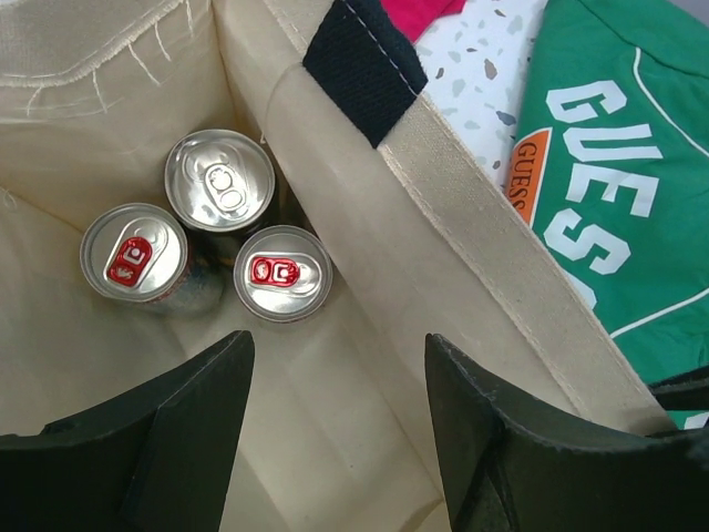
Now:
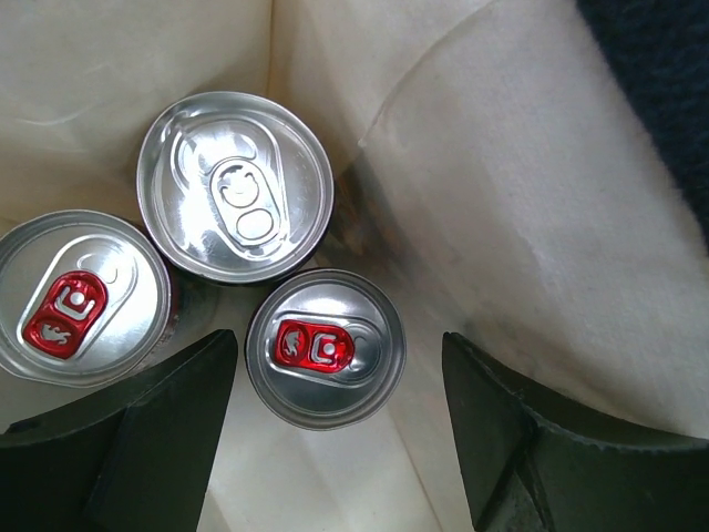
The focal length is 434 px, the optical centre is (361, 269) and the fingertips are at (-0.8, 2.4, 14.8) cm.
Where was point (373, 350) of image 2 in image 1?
[312, 273]
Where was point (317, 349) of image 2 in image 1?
[277, 273]
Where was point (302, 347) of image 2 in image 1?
[267, 272]
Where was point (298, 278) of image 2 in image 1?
[261, 233]
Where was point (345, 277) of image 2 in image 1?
[289, 230]
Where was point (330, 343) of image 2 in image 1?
[285, 269]
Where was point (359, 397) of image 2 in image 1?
[306, 302]
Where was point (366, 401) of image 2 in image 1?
[311, 305]
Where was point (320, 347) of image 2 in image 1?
[278, 272]
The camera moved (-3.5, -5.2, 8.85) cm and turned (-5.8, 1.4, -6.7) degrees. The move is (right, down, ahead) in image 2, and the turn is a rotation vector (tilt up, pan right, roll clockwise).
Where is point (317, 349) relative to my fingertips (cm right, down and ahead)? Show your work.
In image 1: (277, 273)
Lens distortion: small
Corrected for the turn = (277, 273) rotated by (5.8, -1.4, 6.7) degrees = (268, 218)
Parallax in y = 218 - 349 = -131 px
Pixels from centre = 218 - 269 = -51 px
Depth = (focal length * move down - pixels from centre * move ahead) / parallax = (434 * (-5.2) - (-51) * 8.85) / (-131) = (-2256.8 - (-451.35)) / (-131) = -1805.45 / (-131) = 13.8 cm
Right of the camera = (x - centre x) * depth / focal length = (317 - 361) * 13.8 / 434 = -1.4 cm
Down from the camera = (y - centre y) * depth / focal length = (349 - 269) * 13.8 / 434 = 2.5 cm
From the fingertips = (right, down, depth) - fingertips = (-1.4, 2.5, 13.8) - (-0.8, 2.4, 14.8) = (-0.6, 0.1, -1.0) cm
Is that point where the fingertips would close? yes
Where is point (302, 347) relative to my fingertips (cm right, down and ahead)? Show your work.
In image 1: (267, 272)
Lens distortion: small
Corrected for the turn = (267, 272) rotated by (5.8, -1.4, 6.7) degrees = (258, 216)
Parallax in y = 216 - 347 = -131 px
Pixels from centre = 216 - 269 = -53 px
Depth = (focal length * move down - pixels from centre * move ahead) / parallax = (434 * (-5.2) - (-53) * 8.85) / (-131) = (-2256.8 - (-469.05)) / (-131) = -1787.75 / (-131) = 13.6 cm
Right of the camera = (x - centre x) * depth / focal length = (302 - 361) * 13.6 / 434 = -1.8 cm
Down from the camera = (y - centre y) * depth / focal length = (347 - 269) * 13.6 / 434 = 2.4 cm
From the fingertips = (right, down, depth) - fingertips = (-1.8, 2.4, 13.6) - (-0.8, 2.4, 14.8) = (-1.0, 0.0, -1.2) cm
Is that point where the fingertips would close? yes
